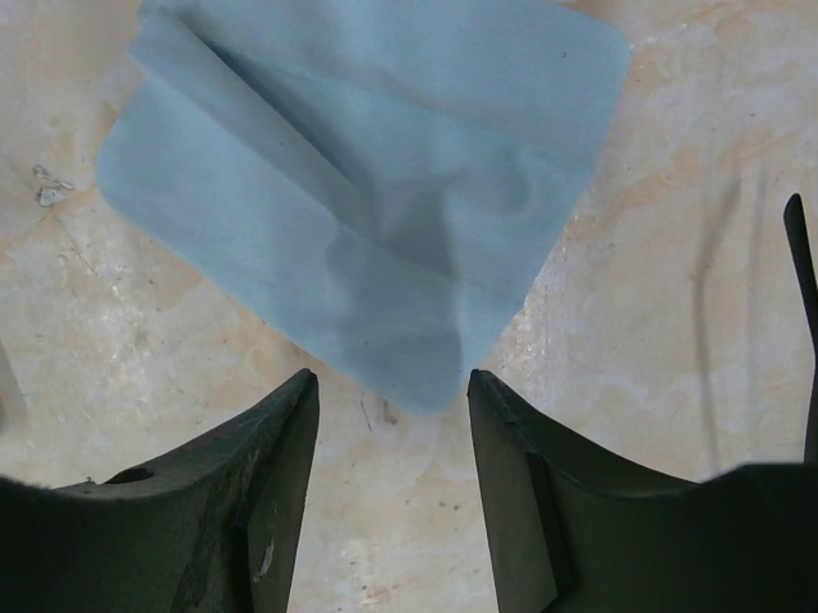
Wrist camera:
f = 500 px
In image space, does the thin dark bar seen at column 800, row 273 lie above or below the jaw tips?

above

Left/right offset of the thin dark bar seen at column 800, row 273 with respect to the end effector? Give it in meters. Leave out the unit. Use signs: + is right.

0.132

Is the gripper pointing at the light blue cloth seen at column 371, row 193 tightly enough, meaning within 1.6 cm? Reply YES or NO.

NO

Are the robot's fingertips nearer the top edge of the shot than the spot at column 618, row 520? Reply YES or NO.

YES

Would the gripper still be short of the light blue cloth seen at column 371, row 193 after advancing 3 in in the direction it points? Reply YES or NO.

NO

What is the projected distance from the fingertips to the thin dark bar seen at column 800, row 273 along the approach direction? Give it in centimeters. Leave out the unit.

3.3

